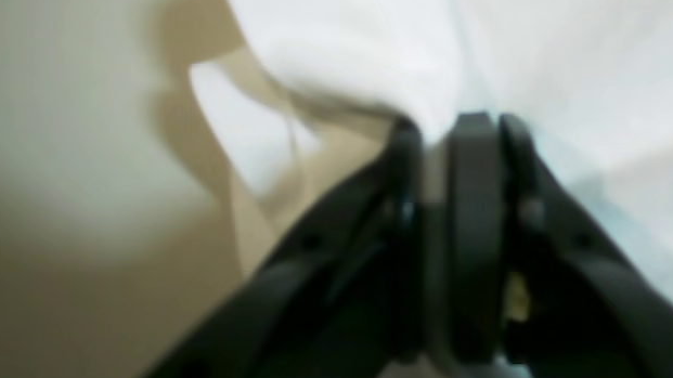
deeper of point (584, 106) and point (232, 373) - Point (584, 106).
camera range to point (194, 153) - 6.3 inches.
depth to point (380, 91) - 4.8 inches.
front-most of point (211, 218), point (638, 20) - Point (638, 20).
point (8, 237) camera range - 7.8 inches.
